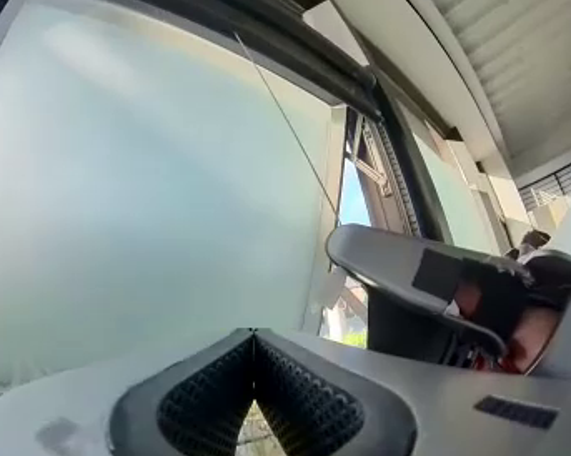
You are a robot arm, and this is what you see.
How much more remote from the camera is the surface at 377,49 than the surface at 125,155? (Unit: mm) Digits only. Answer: 868
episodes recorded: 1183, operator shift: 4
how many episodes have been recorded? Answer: 1183 episodes
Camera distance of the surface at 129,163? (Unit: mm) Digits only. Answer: 374
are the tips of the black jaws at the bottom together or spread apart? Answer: together
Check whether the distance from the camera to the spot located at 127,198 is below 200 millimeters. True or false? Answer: False
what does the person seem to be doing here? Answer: working on a window, maybe opening or closing it
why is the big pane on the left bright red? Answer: it isn't red, it's a pale bluish-green.
